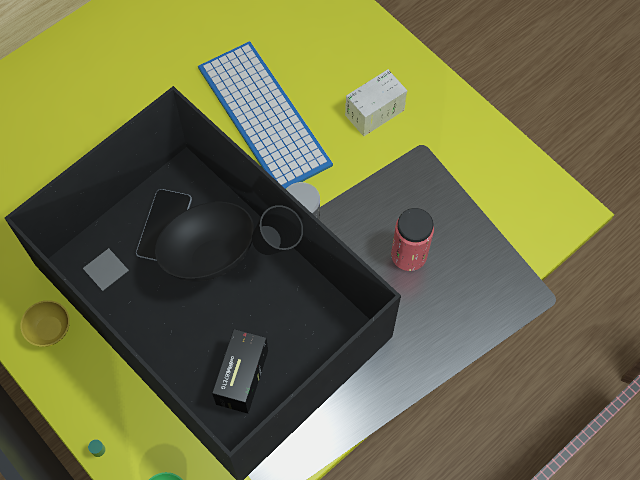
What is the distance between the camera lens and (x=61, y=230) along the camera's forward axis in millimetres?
1943

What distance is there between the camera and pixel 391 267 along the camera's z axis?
1978 mm

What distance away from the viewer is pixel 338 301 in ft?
6.381

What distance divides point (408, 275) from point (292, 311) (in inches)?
9.53

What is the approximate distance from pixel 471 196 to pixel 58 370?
891 mm

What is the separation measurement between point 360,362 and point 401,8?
1.657m

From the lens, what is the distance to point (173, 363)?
6.205 ft

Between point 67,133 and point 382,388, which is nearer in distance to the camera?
point 382,388

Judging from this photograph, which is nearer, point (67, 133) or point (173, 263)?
point (173, 263)

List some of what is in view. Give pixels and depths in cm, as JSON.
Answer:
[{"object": "jar", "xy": [412, 239], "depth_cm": 184.2}, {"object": "tile", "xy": [105, 269], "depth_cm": 196.9}]

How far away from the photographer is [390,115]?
2106 mm

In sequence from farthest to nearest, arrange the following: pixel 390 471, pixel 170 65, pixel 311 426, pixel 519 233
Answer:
pixel 390 471 → pixel 170 65 → pixel 519 233 → pixel 311 426

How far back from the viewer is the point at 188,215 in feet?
6.365

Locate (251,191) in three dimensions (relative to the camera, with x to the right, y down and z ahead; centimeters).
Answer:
(-13.4, -9.5, 195.0)

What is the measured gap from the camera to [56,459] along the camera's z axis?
8.237 feet

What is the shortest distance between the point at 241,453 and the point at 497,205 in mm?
762

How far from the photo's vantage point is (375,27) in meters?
2.222

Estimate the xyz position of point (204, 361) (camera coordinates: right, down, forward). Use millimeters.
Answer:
(-220, 232, 1893)
